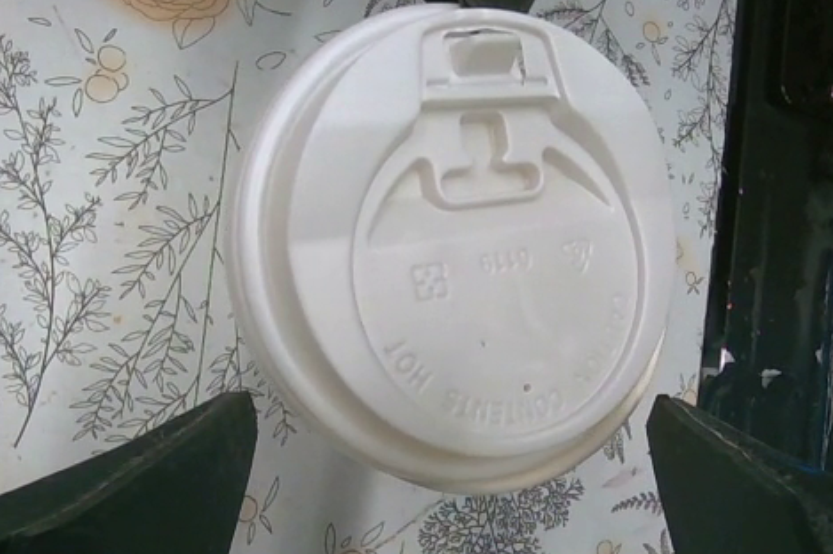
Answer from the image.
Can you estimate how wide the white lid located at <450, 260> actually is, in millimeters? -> 83 mm.
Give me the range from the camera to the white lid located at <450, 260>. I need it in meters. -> 0.119 m.
